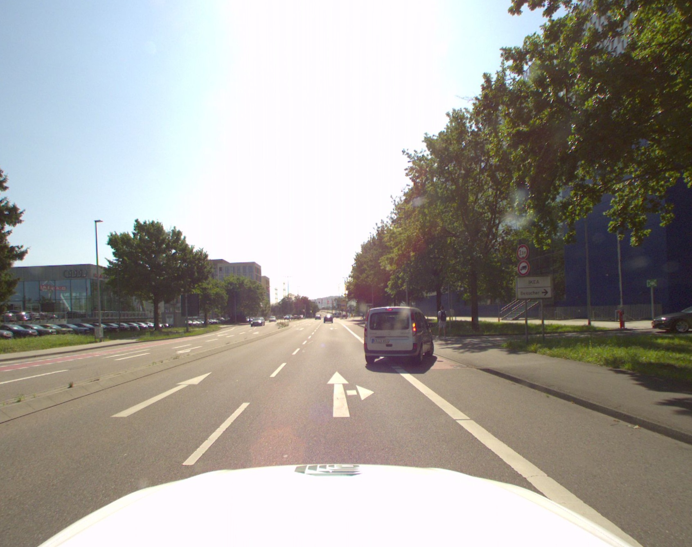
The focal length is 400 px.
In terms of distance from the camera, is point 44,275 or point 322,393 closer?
point 322,393

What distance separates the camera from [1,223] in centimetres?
2299

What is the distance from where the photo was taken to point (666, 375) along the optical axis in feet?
26.7

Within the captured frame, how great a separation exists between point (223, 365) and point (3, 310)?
68.3ft

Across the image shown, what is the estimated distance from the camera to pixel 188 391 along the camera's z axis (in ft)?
25.4

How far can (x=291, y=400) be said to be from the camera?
6938 millimetres

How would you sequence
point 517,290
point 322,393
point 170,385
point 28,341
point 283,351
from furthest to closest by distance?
point 28,341 > point 283,351 > point 517,290 > point 170,385 > point 322,393

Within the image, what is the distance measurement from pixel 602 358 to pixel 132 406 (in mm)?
11250

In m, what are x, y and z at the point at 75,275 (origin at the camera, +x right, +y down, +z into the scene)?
(-46.16, 0.32, 65.07)

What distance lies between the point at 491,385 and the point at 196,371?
7.69 m

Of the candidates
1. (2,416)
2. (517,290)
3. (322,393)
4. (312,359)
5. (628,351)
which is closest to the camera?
(2,416)

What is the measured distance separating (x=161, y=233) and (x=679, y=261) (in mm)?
49384

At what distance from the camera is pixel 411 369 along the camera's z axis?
11.1 m

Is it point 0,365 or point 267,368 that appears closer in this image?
point 267,368

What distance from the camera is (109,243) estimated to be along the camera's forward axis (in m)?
47.4

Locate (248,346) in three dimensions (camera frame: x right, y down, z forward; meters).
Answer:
(-5.05, 3.73, 19.79)

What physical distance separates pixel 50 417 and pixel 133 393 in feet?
6.49

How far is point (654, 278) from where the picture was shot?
98.1ft

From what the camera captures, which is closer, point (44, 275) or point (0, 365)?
point (0, 365)

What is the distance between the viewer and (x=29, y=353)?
2235 centimetres

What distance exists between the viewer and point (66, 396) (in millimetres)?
6905

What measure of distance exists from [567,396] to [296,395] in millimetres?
4848

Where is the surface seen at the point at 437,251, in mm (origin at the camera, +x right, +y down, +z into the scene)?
(6911, -1589, 31540)
